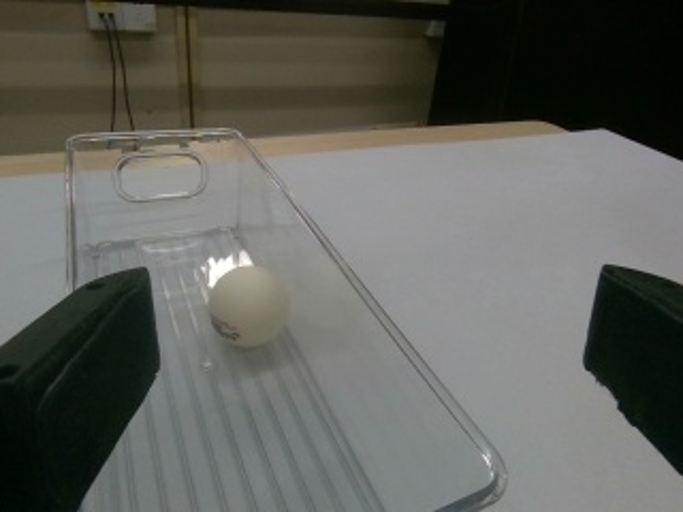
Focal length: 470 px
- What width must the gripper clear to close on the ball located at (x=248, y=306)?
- 3.8 cm
